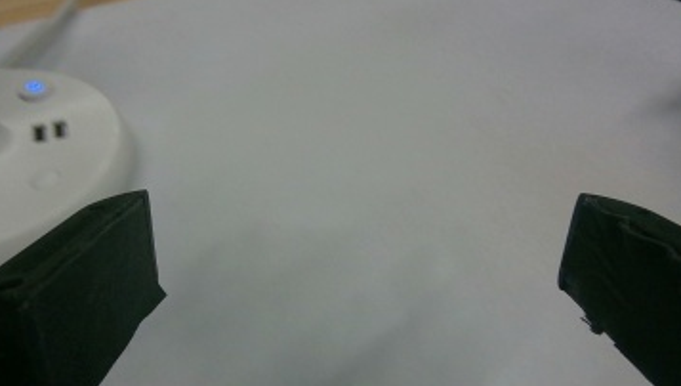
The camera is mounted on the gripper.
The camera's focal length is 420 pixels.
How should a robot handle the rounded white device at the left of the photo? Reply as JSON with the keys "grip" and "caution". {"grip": "gentle hold on the outer edge", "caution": "avoid pressing the top or tugging the cable"}
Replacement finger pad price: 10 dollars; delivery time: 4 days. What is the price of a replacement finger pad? 10 dollars
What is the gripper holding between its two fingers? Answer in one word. Nothing
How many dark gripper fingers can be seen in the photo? There are two dark gripper fingers.
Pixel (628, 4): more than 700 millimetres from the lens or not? no
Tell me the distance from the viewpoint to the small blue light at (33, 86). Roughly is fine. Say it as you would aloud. two hundred millimetres
